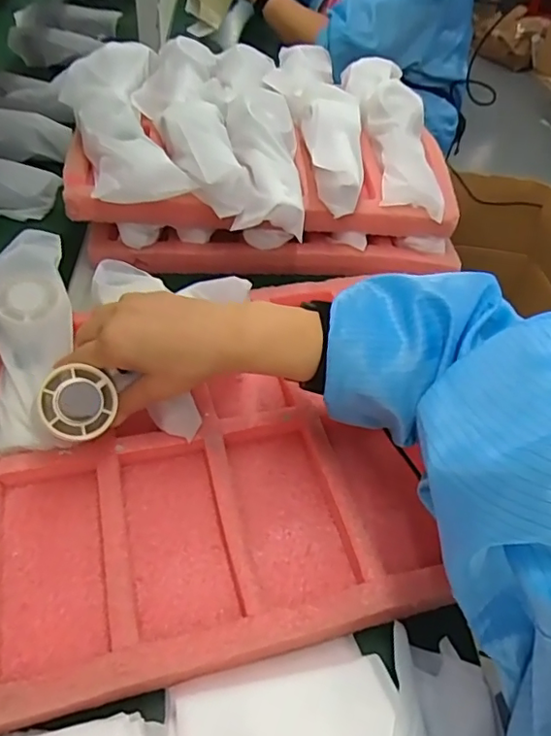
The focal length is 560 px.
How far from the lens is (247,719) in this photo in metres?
0.30

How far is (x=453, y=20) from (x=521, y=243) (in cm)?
51.2

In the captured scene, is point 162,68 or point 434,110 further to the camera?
point 434,110

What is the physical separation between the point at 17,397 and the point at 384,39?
1030mm

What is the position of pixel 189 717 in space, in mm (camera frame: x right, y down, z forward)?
(-47, 191, 305)

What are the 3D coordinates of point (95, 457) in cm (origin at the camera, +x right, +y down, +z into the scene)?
(-13.6, 6.8, 41.9)

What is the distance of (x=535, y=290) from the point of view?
1.42 m

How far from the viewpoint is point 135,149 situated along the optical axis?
0.54 m

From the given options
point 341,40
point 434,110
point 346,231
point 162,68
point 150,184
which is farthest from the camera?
point 434,110

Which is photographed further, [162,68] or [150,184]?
[162,68]

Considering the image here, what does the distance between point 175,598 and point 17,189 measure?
510 mm

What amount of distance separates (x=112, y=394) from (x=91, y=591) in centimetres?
13.1

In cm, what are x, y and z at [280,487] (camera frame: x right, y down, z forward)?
(0.4, 9.3, 43.2)

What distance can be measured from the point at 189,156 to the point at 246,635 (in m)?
0.42

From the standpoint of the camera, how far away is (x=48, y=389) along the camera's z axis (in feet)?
1.23

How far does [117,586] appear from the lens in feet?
1.15

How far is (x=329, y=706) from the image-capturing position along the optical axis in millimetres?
315

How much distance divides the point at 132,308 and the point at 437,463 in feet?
0.75

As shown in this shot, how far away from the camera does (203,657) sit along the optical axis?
1.076 feet

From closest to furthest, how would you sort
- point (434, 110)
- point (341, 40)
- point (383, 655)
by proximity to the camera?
1. point (383, 655)
2. point (341, 40)
3. point (434, 110)

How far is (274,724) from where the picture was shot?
304mm

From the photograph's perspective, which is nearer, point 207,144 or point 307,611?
point 307,611

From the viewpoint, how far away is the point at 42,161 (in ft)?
2.38
